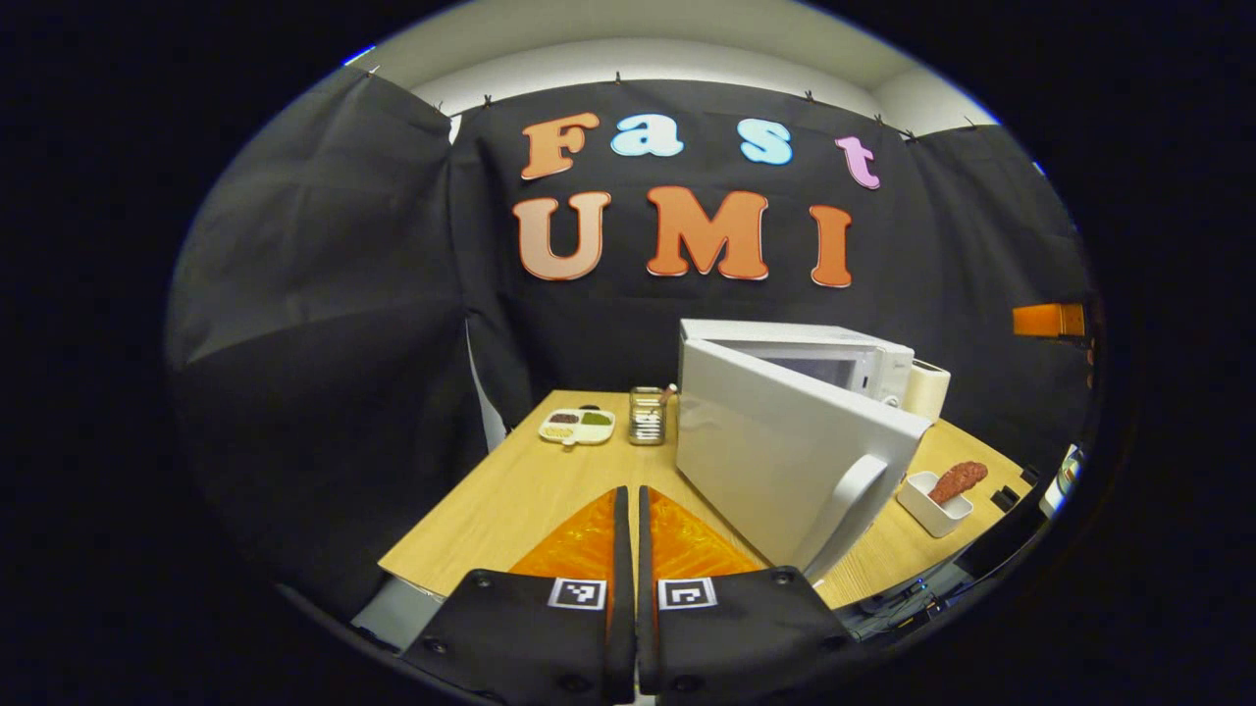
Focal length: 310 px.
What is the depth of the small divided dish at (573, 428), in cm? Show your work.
Physical span ≈ 17.4 cm
Edge pixels: (539, 427), (614, 427)
Apparent span = 614 - 539 = 75 px
Depth = focal length × physical span / apparent span = 310 × 17.4 / 75 = 71.9 cm
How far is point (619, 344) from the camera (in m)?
0.978
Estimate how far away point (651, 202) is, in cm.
84.1
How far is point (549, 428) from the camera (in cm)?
67.3
